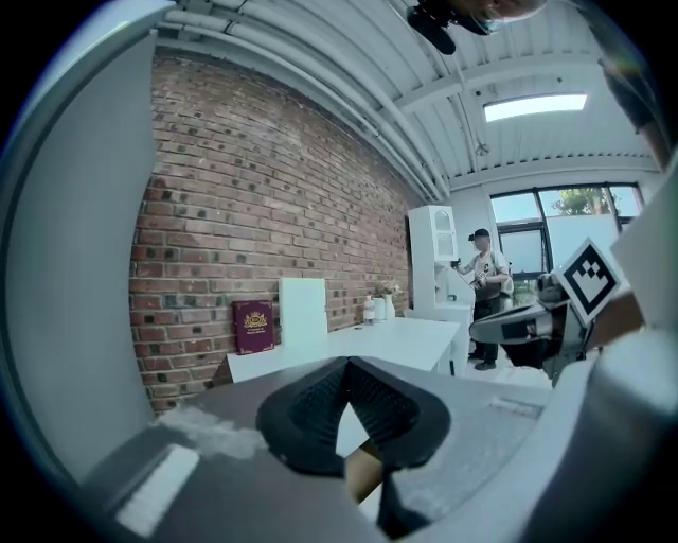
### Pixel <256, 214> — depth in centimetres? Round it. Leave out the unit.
67

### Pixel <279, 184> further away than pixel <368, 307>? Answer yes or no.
no

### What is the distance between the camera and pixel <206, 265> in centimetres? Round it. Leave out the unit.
51

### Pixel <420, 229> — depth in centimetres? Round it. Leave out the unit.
168

